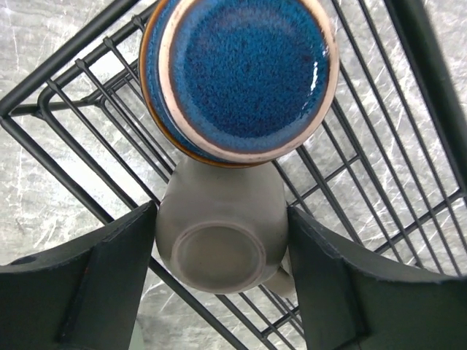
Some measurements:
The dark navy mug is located 0.08 m from the end effector's fingertips.
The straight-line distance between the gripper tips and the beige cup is 0.04 m.
